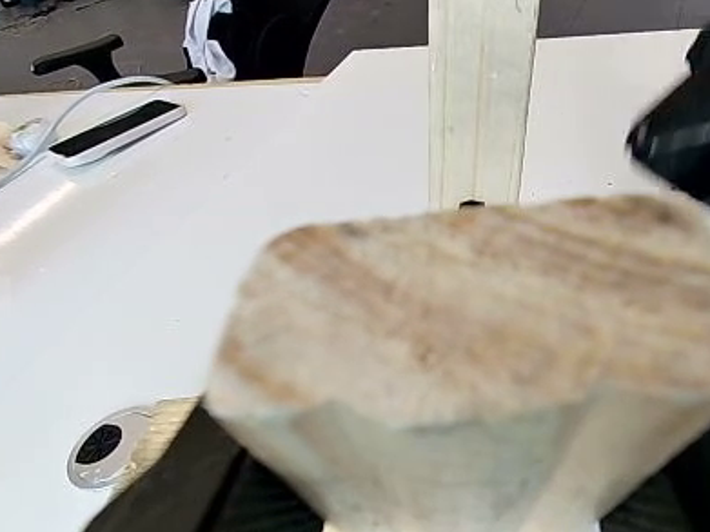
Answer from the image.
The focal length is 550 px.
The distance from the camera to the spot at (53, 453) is 335 millimeters.
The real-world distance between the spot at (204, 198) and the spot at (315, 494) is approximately 474 millimeters.
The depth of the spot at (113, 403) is 353 millimeters.
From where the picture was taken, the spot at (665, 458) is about 56 millimeters away.
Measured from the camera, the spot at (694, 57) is 142 millimeters away.
